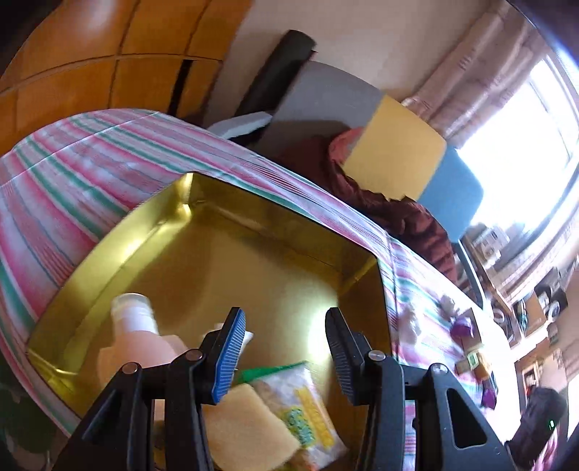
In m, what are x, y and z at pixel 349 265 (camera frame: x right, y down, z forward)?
(0.090, 0.018, 0.301)

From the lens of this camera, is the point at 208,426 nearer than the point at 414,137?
Yes

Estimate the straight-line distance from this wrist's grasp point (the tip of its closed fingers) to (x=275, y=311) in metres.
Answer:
0.101

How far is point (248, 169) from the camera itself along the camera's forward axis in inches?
15.77

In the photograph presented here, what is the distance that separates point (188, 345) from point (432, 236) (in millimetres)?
731

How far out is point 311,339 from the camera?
22.2cm

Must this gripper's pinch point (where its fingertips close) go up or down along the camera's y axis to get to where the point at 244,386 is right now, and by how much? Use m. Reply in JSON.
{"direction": "down", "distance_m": 0.057}

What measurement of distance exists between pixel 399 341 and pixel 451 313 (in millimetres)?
232

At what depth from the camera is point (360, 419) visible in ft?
0.543

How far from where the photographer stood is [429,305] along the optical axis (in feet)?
1.199

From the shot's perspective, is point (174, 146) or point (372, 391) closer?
point (372, 391)

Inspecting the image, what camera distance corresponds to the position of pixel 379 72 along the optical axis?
0.791 meters

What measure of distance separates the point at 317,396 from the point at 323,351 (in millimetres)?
66

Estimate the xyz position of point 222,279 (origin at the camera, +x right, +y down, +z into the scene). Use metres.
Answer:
(-0.066, 0.029, 0.226)

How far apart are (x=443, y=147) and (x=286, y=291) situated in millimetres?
1052

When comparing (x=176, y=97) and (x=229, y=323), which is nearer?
(x=229, y=323)

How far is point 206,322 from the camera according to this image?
189 millimetres

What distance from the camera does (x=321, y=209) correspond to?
0.403 meters

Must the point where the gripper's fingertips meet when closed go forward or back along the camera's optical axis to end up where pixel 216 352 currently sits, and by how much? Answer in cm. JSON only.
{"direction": "back", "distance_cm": 5.2}

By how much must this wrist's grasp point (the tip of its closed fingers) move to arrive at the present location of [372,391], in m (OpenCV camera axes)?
(0.031, 0.013, -0.069)

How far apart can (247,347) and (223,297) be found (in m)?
0.055

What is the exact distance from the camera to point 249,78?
0.961m

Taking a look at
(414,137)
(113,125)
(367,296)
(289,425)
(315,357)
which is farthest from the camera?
(414,137)

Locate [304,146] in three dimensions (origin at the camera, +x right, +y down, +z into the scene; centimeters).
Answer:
(7.4, -39.6, 76.1)

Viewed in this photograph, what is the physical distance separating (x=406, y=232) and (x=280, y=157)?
0.520m

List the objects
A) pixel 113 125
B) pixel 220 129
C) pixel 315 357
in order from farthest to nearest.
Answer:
pixel 220 129, pixel 113 125, pixel 315 357

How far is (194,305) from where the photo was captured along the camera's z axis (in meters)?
0.194
